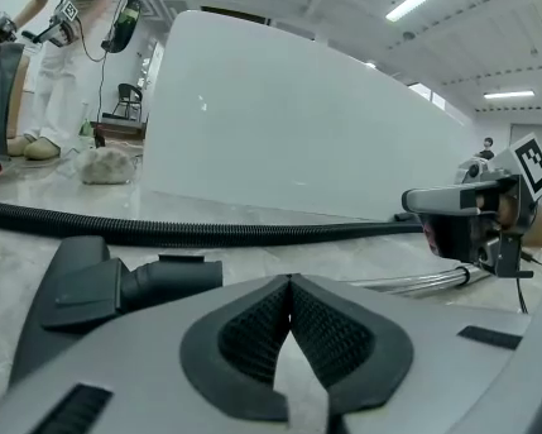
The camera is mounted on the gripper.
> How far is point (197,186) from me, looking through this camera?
Maybe 52.7 centimetres.
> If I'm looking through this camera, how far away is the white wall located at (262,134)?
About 50.5 centimetres.
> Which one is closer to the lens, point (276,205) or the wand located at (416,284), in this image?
The wand located at (416,284).
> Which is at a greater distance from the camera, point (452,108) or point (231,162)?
Point (452,108) lies farther out.
